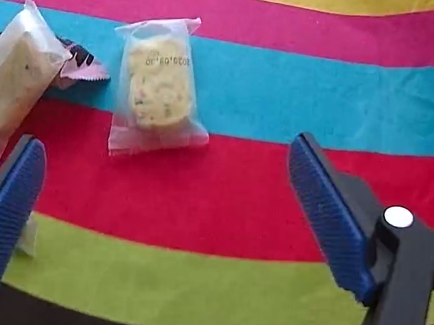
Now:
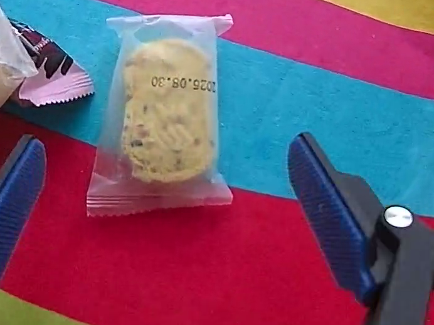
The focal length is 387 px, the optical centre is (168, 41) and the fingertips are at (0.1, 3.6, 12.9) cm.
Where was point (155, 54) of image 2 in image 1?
[148, 46]
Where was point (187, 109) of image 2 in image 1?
[171, 77]
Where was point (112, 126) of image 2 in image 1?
[122, 96]
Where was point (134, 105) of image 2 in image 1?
[136, 78]
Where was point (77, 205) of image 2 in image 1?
[101, 149]
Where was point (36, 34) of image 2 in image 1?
[68, 40]
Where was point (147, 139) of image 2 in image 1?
[146, 99]
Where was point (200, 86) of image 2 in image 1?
[178, 61]
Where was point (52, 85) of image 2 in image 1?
[81, 70]
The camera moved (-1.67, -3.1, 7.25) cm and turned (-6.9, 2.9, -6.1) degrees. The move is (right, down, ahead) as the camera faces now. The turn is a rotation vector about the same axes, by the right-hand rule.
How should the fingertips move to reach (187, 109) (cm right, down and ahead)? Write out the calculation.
Match in image 1: (171, 77)
Lens distortion: small
Without the rotation = (171, 77) rotated by (6.9, -2.9, 6.1) degrees = (150, 29)
Parallax in y = 29 - 109 = -80 px
Pixels from centre = 29 - 41 = -12 px
Depth = (focal length * move down - pixels from centre * move ahead) / parallax = (387 * (-3.1) - (-12) * 7.25) / (-80) = (-1199.7 - (-87)) / (-80) = -1112.7 / (-80) = 13.9 cm
Right of the camera = (x - centre x) * depth / focal length = (187 - 168) * 13.9 / 387 = 0.7 cm
Down from the camera = (y - centre y) * depth / focal length = (109 - 41) * 13.9 / 387 = 2.4 cm
Offset = (right, down, depth) - fingertips = (0.7, 2.4, 13.9) - (0.1, 3.6, 12.9) = (0.6, -1.2, 1.0) cm
Between the fingers? maybe
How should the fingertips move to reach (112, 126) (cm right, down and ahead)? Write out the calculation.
Match in image 1: (122, 96)
Lens distortion: small
Without the rotation = (122, 96) rotated by (6.9, -2.9, 6.1) degrees = (99, 43)
Parallax in y = 43 - 126 = -83 px
Pixels from centre = 43 - 41 = 2 px
Depth = (focal length * move down - pixels from centre * move ahead) / parallax = (387 * (-3.1) - 2 * 7.25) / (-83) = (-1199.7 - 14.5) / (-83) = -1214.2 / (-83) = 14.6 cm
Right of the camera = (x - centre x) * depth / focal length = (112 - 168) * 14.6 / 387 = -2.1 cm
Down from the camera = (y - centre y) * depth / focal length = (126 - 41) * 14.6 / 387 = 3.2 cm
Offset = (right, down, depth) - fingertips = (-2.1, 3.2, 14.6) - (0.1, 3.6, 12.9) = (-2.2, -0.4, 1.7) cm
Between the fingers? no
